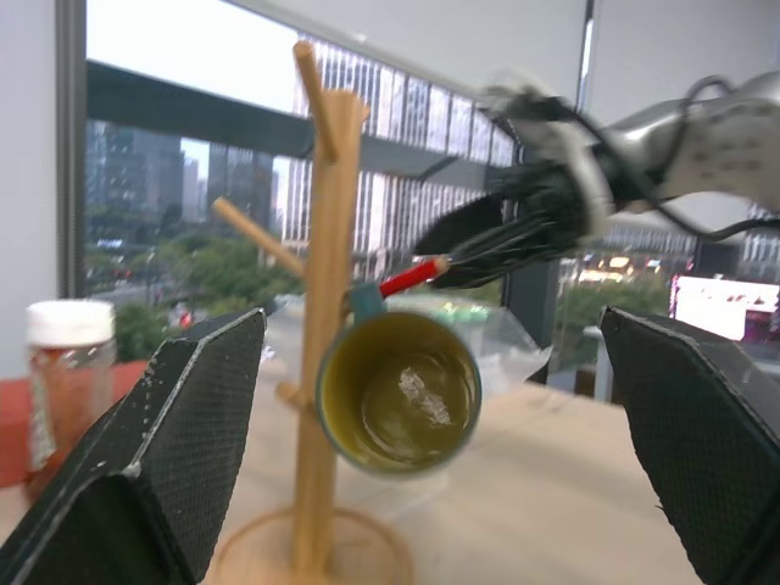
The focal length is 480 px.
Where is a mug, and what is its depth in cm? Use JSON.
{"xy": [400, 390], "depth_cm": 26.7}
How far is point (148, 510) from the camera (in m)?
0.06
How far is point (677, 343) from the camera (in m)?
0.08
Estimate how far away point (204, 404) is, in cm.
7.0
